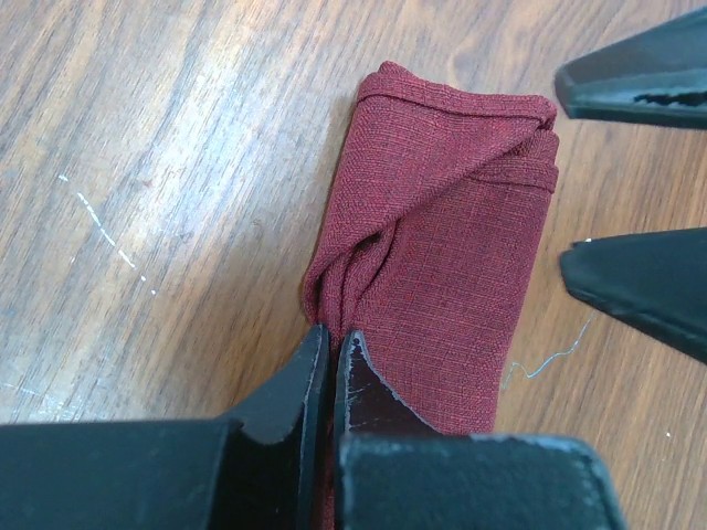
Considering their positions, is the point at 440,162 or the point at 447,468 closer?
the point at 447,468

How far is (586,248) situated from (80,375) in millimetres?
146

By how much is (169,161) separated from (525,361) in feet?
0.528

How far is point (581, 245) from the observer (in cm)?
9.9

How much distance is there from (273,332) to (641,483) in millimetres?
200

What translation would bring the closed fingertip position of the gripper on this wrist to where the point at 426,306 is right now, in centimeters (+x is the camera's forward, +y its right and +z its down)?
(0.7, 3.2, -1.1)

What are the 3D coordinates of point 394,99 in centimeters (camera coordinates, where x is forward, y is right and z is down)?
(14.6, 1.2, -5.8)

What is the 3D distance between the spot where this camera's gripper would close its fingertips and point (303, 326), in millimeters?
14

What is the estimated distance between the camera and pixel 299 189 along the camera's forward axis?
0.153 meters

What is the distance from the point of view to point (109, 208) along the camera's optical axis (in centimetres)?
13.3

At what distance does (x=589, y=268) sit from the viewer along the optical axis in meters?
0.093

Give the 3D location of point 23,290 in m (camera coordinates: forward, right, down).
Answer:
(0.125, -0.099, 0.007)

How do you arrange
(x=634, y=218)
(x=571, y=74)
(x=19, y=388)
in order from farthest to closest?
1. (x=634, y=218)
2. (x=19, y=388)
3. (x=571, y=74)

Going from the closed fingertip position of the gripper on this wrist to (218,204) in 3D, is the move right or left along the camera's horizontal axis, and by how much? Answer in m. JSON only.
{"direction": "left", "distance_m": 0.039}

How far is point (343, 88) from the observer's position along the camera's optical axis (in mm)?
158

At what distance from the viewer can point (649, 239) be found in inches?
3.66

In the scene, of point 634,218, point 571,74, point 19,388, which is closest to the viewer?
point 571,74

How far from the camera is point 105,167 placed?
0.132 m

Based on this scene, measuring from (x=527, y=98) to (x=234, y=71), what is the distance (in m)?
0.100

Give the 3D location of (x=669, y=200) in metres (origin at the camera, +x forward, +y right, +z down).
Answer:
(0.218, 0.158, -0.035)

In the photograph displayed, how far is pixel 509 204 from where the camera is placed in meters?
0.155

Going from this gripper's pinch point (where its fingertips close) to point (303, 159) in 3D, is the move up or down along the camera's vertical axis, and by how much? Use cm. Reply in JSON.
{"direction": "up", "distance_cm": 6.3}

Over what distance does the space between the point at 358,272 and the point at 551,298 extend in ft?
0.325

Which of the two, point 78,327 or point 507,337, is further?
point 507,337

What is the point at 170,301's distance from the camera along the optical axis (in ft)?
0.456

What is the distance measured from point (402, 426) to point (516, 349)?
128mm

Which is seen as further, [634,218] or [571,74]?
[634,218]
